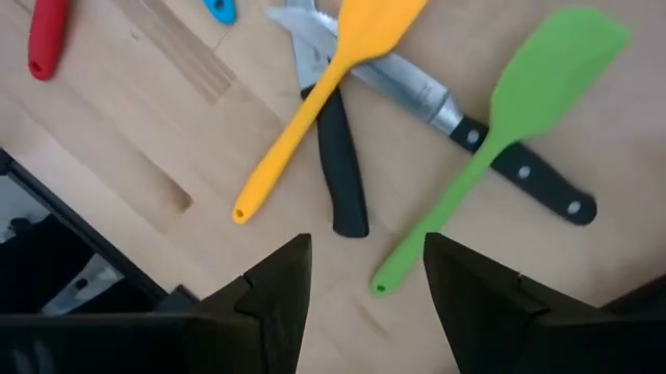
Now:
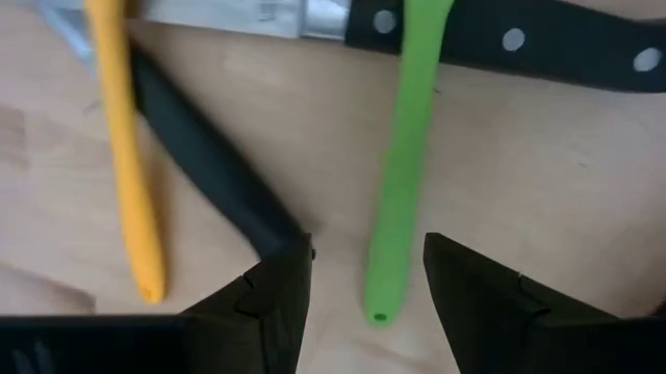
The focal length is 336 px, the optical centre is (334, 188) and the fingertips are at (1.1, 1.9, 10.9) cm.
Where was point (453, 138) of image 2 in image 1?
[473, 205]
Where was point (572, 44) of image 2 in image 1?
[548, 185]
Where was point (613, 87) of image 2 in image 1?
[558, 212]
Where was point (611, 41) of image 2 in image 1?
[563, 191]
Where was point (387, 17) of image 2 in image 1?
[475, 134]
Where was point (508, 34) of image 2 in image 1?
[523, 167]
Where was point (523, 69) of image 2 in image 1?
[524, 187]
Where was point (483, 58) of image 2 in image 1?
[507, 174]
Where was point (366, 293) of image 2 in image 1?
[378, 270]
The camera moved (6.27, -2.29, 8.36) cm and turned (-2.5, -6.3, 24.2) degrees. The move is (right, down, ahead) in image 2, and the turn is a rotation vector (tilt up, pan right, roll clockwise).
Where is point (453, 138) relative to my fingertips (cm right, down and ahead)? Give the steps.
Match in image 1: (473, 205)
Lens distortion: small
With the camera's turn undone = (473, 205) rotated by (2.5, 6.3, -24.2) degrees = (509, 122)
Shift in x = 509 - 453 = 56 px
Pixels from centre = 509 - 334 = 175 px
Depth = (focal length × move right - pixels from centre × move ahead) / shift = (336 × 6.27 - 175 × 8.36) / 56 = (2106.72 - 1463) / 56 = 643.72 / 56 = 11.5 cm
Right of the camera = (x - centre x) × depth / focal length = (453 - 334) × 11.5 / 336 = 4.1 cm
Down from the camera = (y - centre y) × depth / focal length = (138 - 188) × 11.5 / 336 = -1.7 cm
Offset = (right, down, depth) - fingertips = (4.1, -1.7, 11.5) - (1.1, 1.9, 10.9) = (3.0, -3.6, 0.6) cm
Between the fingers? no
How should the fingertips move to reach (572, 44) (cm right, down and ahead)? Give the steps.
Match in image 1: (548, 185)
Lens distortion: small
With the camera's turn undone = (548, 185) rotated by (2.5, 6.3, -24.2) degrees = (579, 67)
Shift in y = 67 - 44 = 23 px
Pixels from centre = 67 - 188 = -121 px
Depth = (focal length × move down - pixels from centre × move ahead) / shift = (336 × (-2.29) - (-121) × 8.36) / 23 = (-769.44 - (-1011.56)) / 23 = 242.12 / 23 = 10.5 cm
Right of the camera ≈ 7.6 cm
Down from the camera ≈ -4.6 cm
Offset = (right, down, depth) - fingertips = (7.6, -4.6, 10.5) - (1.1, 1.9, 10.9) = (6.5, -6.5, -0.4) cm
Between the fingers? no
